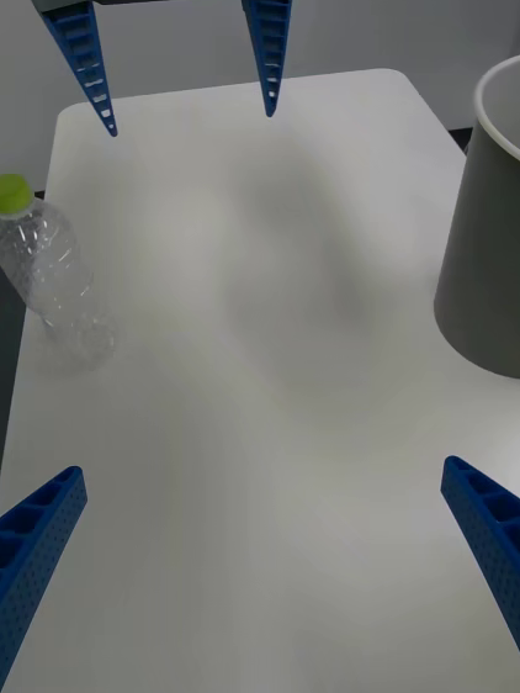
> Is the surface at [429, 292] more than 30 cm from where the picture was taken? True or false?
true
> From this vantage point, how far off is the plastic bottle at [52, 278]?
37.9 cm
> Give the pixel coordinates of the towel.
no towel in view
